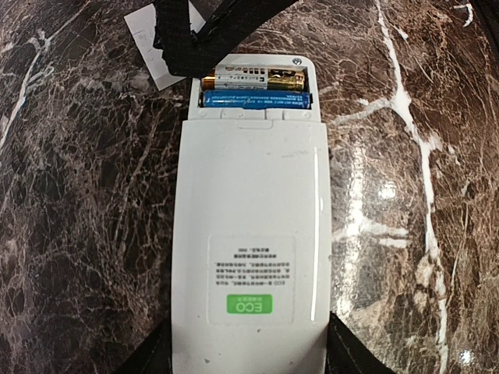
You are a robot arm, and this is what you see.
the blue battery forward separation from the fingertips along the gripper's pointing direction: 4.3 centimeters
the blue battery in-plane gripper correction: left 0.1 centimeters / up 7.8 centimeters
